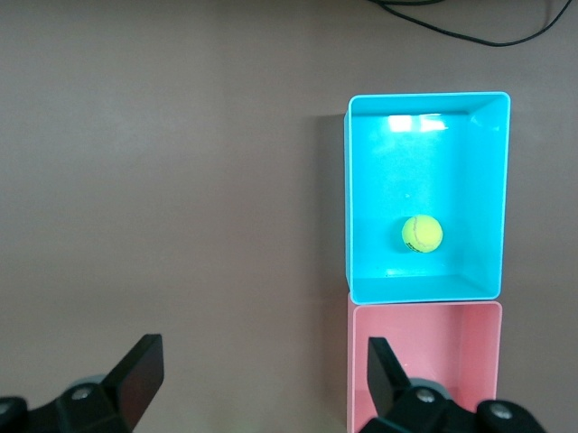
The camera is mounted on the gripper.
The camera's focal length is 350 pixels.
The pink bin at pixel (444, 343) lies at roughly 27 inches from the camera.
The blue bin at pixel (426, 153) appears at a camera distance of 25 inches.
